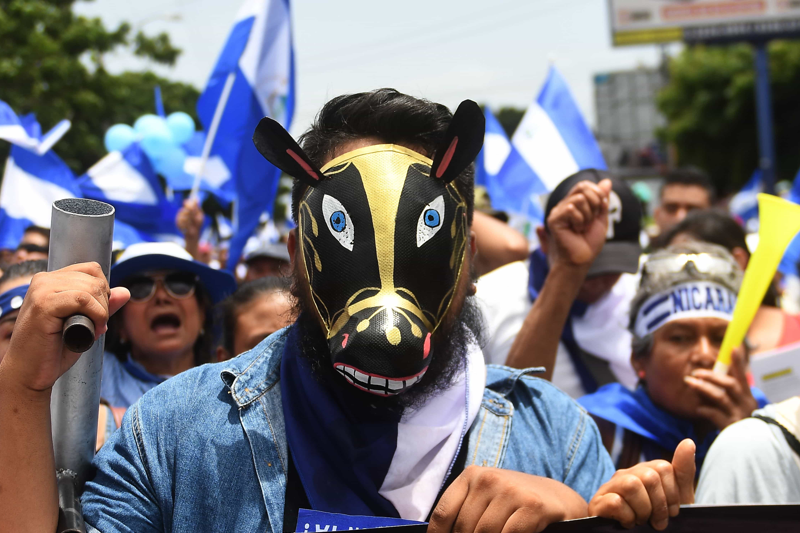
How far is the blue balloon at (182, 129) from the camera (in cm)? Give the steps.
Edges: (173, 112), (188, 141)
Physical size: about 24.6 cm
Apparent size = sqrt((188 - 173)^2 + (141 - 112)^2) = 33 px
Focal length: about 920 px
Distance from the camera = focal length * physical size / apparent size = 920 * 24.6 / 33 = 685.8 cm
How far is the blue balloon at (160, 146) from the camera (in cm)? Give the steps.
Edges: (145, 152), (171, 135)
Physical size: about 22.2 cm
Apparent size = sqrt((171 - 145)^2 + (152 - 135)^2) = 31 px
Distance from the camera = focal length * physical size / apparent size = 920 * 22.2 / 31 = 658.8 cm
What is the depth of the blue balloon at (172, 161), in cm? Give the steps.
Edges: (158, 173), (184, 151)
Physical size: about 24.1 cm
Apparent size = sqrt((184 - 158)^2 + (173 - 151)^2) = 34 px
Distance from the camera = focal length * physical size / apparent size = 920 * 24.1 / 34 = 652.1 cm
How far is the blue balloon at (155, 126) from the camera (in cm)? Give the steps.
Edges: (133, 128), (170, 128)
Physical size: about 26.3 cm
Apparent size = 170 - 133 = 37 px
Distance from the camera = focal length * physical size / apparent size = 920 * 26.3 / 37 = 653.9 cm
